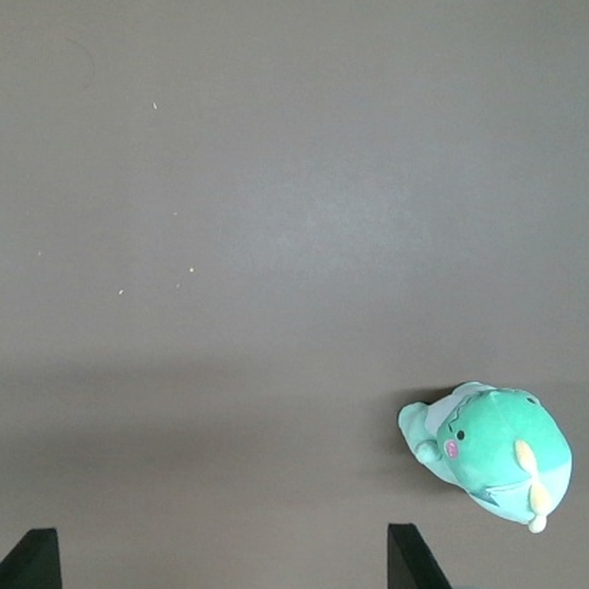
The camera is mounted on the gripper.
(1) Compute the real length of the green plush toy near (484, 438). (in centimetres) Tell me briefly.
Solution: End to end, the green plush toy near (484, 438) spans about 14.3 cm.
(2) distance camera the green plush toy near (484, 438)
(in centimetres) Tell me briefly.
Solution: From the viewpoint of this photo, the green plush toy near (484, 438) is 45.8 cm away.
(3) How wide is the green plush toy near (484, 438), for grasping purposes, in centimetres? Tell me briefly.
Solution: The width of the green plush toy near (484, 438) is 9.9 cm.
